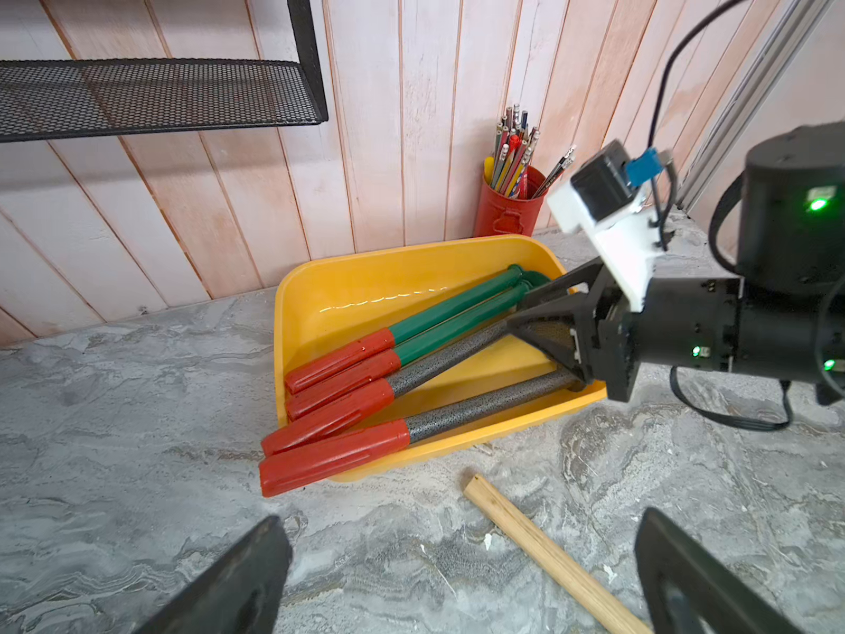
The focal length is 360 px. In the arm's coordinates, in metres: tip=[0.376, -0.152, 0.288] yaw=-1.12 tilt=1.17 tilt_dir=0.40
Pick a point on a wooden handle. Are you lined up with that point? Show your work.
Wooden handle: pixel (482, 494)
Where the gripper would land, going straight down: (428, 604)
Offset right in the picture ≈ 0.047 m
Offset up in the picture ≈ 0.079 m
Picture right, in the arm's axes = (cos(yaw), sin(yaw)) = (cos(-1.12), sin(-1.12)) = (0.436, -0.900)
Picture up, in the arm's axes = (-sin(yaw), cos(yaw)) = (0.900, 0.436)
Move = offset right * picture right + offset up * picture up = 0.047 * (0.436, -0.900) + 0.079 * (0.900, 0.436) = (0.092, -0.008) m
Goal = tip + move = (0.376, -0.152) + (0.092, -0.008) = (0.468, -0.160) m
Distance to move = sqrt(0.092^2 + (-0.008)^2) = 0.092 m
Lined up (within 0.02 m)? 0.092 >= 0.02, so no
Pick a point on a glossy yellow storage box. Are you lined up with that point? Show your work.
Glossy yellow storage box: pixel (349, 296)
Where the gripper would land, going straight down: (428, 604)
Offset right in the picture ≈ -0.119 m
Offset up in the picture ≈ 0.295 m
Picture right, in the arm's axes = (cos(yaw), sin(yaw)) = (cos(-1.12), sin(-1.12)) = (0.436, -0.900)
Picture up, in the arm's axes = (-sin(yaw), cos(yaw)) = (0.900, 0.436)
Move = offset right * picture right + offset up * picture up = -0.119 * (0.436, -0.900) + 0.295 * (0.900, 0.436) = (0.214, 0.236) m
Goal = tip + move = (0.376, -0.152) + (0.214, 0.236) = (0.590, 0.084) m
Distance to move = sqrt(0.214^2 + 0.236^2) = 0.319 m
Lined up (within 0.02 m)? 0.319 >= 0.02, so no
